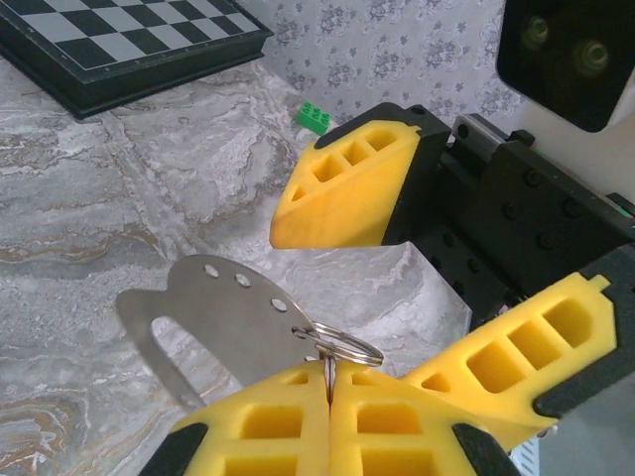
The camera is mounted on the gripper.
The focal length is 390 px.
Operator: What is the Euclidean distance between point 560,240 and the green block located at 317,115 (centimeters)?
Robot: 50.5 cm
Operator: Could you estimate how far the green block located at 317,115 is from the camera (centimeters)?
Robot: 58.9 cm
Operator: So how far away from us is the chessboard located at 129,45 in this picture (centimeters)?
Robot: 42.6 cm
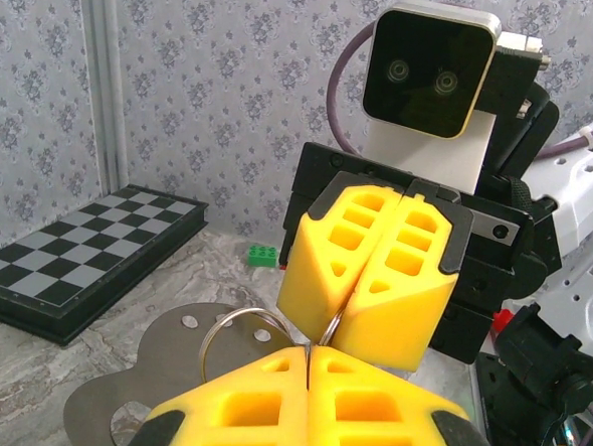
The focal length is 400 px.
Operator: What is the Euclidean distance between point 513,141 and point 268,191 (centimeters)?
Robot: 58.2 cm
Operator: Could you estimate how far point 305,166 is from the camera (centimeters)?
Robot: 17.6 cm
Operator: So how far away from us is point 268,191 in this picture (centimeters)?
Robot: 78.1 cm
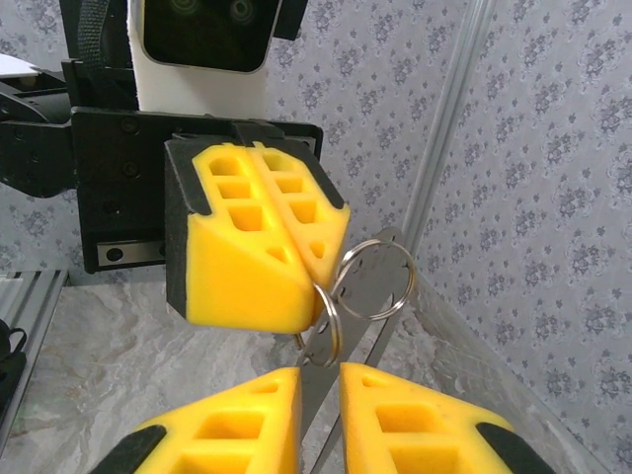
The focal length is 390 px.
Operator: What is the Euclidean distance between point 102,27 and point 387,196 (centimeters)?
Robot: 74.2 cm
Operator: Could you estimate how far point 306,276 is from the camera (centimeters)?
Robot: 9.8 cm
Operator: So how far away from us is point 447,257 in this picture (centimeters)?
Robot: 84.2 cm
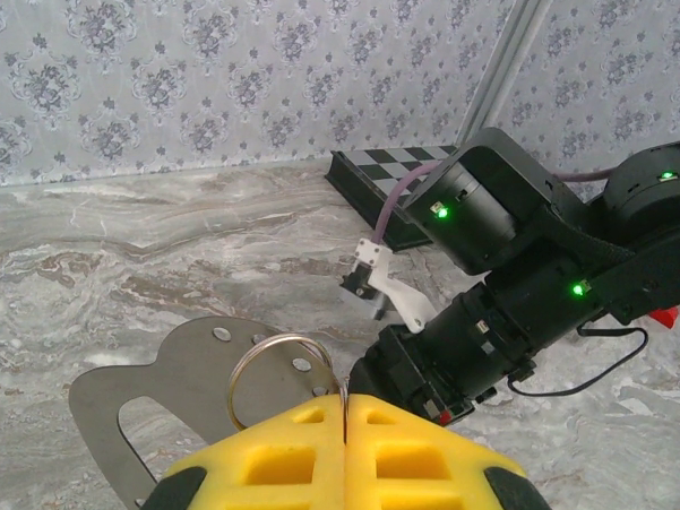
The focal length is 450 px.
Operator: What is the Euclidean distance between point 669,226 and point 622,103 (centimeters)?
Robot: 60.6 cm
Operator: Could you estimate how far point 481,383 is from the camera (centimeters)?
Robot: 27.3 cm
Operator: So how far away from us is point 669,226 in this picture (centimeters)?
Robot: 20.6 cm
